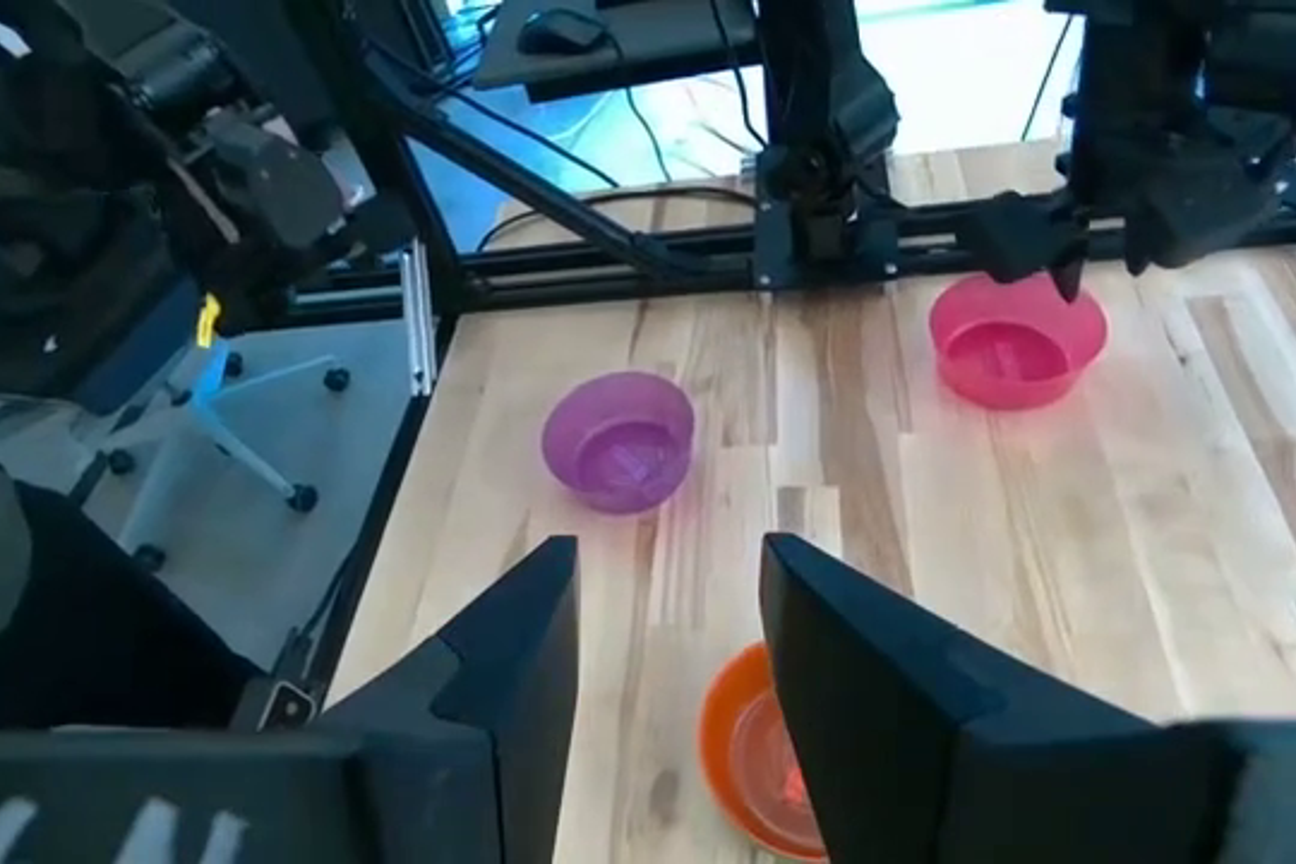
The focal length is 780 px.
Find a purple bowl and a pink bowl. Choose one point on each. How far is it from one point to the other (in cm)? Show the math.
Purple bowl: at (620, 428), depth ≈ 65.2 cm
Pink bowl: at (1018, 339), depth ≈ 61.6 cm
Offset in the image plane ≈ 32.5 cm
Depth offset = 65.2 − 61.6 = 3.6 cm
Straight-line distance = √(offset in the image plane² + depth offset²) = √(32.5² + 3.6²) = 32.7 cm
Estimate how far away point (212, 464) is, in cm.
197.8
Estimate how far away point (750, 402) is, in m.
0.640
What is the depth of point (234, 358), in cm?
219.4
